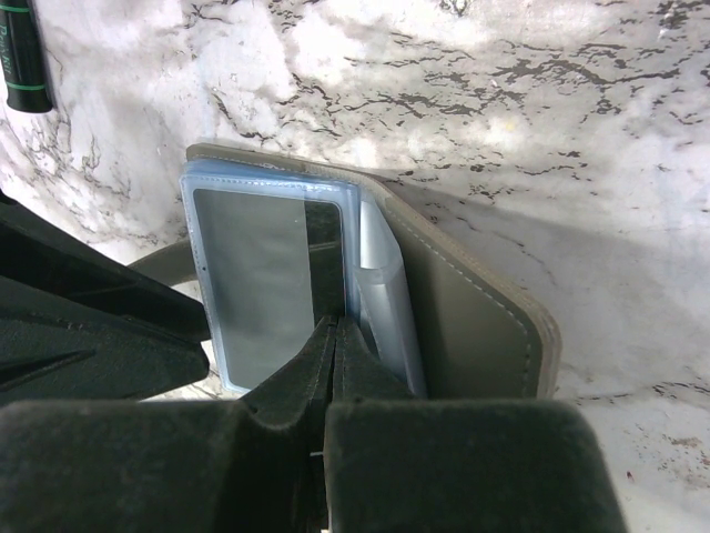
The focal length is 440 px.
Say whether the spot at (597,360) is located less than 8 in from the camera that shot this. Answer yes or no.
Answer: Yes.
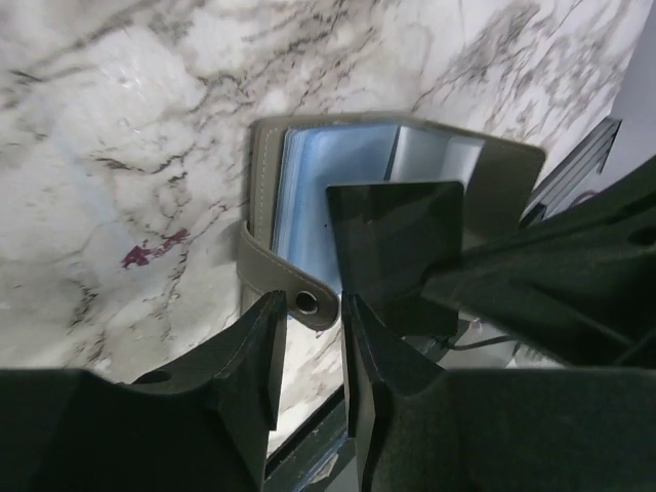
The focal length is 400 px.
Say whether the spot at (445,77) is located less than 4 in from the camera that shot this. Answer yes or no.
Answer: No.
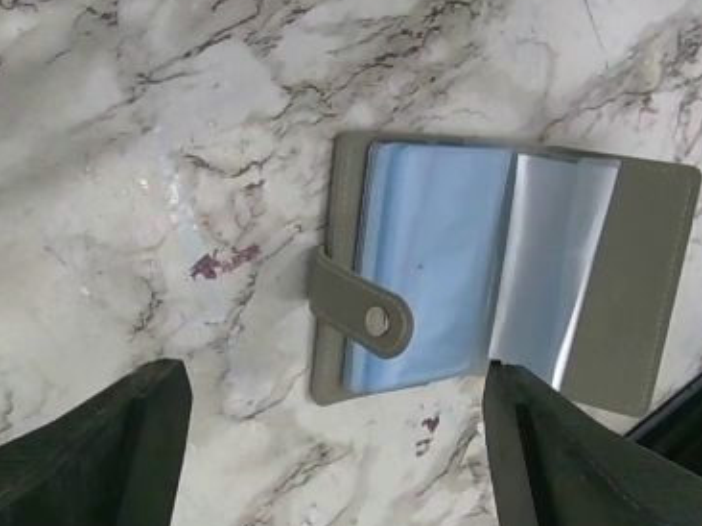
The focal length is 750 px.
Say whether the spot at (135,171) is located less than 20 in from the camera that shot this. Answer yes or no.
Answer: Yes.
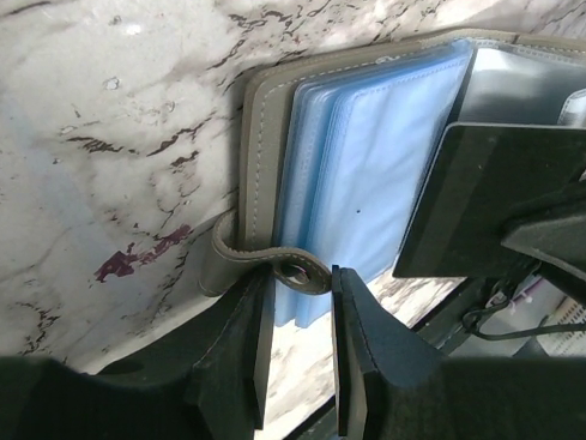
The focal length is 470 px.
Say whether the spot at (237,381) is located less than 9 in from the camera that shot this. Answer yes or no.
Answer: Yes.
